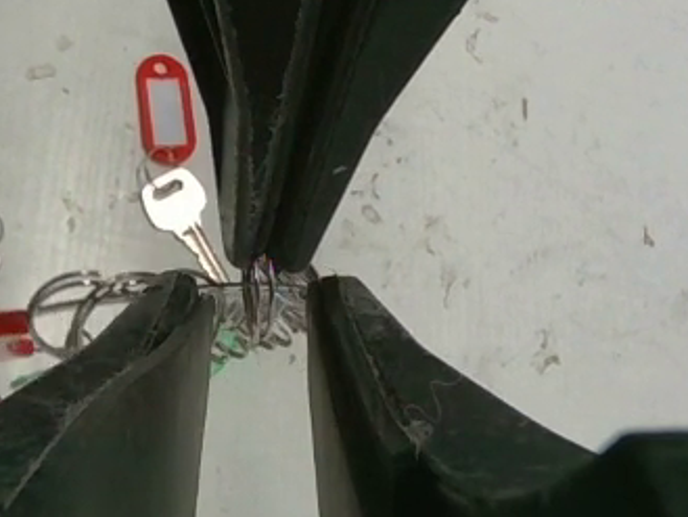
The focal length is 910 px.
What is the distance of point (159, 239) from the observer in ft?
1.18

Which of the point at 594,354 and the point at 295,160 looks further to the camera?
the point at 594,354

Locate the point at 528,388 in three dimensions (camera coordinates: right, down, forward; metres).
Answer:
(0.082, 0.057, 0.423)

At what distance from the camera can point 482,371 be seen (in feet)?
1.36

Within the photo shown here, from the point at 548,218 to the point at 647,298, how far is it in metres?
0.07

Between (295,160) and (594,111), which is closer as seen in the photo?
(295,160)

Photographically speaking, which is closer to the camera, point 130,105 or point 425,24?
point 425,24

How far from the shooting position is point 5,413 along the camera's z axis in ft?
0.28

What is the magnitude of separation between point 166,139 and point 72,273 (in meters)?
0.07

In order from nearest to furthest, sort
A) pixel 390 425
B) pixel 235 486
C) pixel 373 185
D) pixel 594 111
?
1. pixel 390 425
2. pixel 235 486
3. pixel 373 185
4. pixel 594 111

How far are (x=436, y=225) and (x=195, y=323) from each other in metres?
0.30

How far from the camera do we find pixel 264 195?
14.7 cm

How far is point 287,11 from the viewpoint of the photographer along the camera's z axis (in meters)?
0.12

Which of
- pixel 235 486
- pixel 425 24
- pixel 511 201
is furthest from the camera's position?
pixel 511 201

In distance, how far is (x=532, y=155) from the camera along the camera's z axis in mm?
458

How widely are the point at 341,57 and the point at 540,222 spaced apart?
335mm

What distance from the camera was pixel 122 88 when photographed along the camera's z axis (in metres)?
0.37

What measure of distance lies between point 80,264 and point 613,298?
260mm

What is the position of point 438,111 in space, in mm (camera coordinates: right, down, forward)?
(45, -71, 438)

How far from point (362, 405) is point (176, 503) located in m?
0.04

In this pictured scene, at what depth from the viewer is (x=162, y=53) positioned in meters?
0.38

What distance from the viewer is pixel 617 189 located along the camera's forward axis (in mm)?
478

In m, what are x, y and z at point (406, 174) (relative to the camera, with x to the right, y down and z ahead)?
(0.028, -0.039, 0.422)
